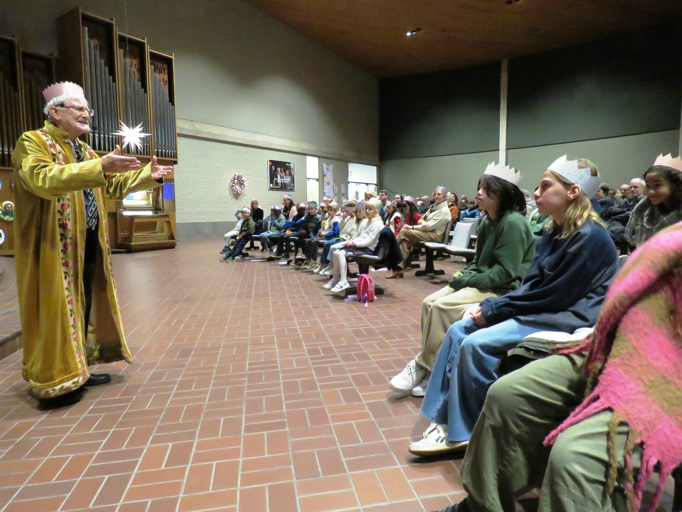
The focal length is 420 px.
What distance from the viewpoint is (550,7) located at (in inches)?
531

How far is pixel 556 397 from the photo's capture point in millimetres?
1390

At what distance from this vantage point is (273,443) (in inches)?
85.5

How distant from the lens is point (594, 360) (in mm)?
1278

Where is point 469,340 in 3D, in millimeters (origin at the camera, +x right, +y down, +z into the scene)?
(589, 387, 1924)

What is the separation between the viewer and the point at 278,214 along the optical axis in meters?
10.0

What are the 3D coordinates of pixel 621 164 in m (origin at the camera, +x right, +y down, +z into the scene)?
(10.34, -3.37, 15.49)

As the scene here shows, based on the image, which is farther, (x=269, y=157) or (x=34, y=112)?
(x=269, y=157)

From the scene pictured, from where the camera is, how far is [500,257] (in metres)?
2.53

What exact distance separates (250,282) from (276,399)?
165 inches

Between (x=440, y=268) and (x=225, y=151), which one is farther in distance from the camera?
(x=225, y=151)

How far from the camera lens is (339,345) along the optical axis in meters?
3.67

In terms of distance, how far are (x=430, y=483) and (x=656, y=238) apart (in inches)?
54.0

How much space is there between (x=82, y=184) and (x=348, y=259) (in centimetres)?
392

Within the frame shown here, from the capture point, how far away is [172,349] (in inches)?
142

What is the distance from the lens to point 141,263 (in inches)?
341

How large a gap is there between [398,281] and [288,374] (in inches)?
153

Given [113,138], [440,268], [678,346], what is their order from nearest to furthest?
1. [678,346]
2. [440,268]
3. [113,138]

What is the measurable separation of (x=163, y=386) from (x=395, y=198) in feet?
31.4

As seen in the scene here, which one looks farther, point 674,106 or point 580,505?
point 674,106

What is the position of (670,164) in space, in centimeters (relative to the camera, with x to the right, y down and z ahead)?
(223, -62, 286)

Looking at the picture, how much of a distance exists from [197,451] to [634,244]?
3434 millimetres

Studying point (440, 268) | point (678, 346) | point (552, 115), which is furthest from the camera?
point (552, 115)
